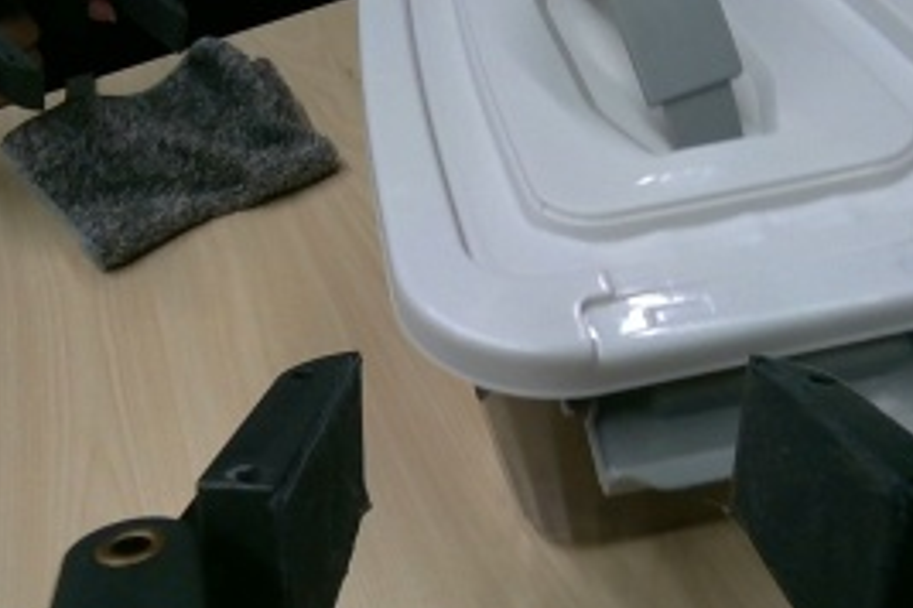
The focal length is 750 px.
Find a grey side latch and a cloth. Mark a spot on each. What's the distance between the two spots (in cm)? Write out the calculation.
Grey side latch: pixel (668, 445), depth ≈ 16.2 cm
Cloth: pixel (176, 148), depth ≈ 40.0 cm
Gap in the image plane ≈ 24.3 cm
Depth gap = 40.0 - 16.2 = 23.8 cm
Distance = √(gap in the image plane² + depth gap²) = √(24.3² + 23.8²) = 34.0 cm
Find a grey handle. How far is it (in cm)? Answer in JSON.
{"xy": [661, 11], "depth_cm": 18.2}
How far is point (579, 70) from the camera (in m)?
0.212
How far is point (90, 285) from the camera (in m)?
0.389
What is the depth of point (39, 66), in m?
0.320
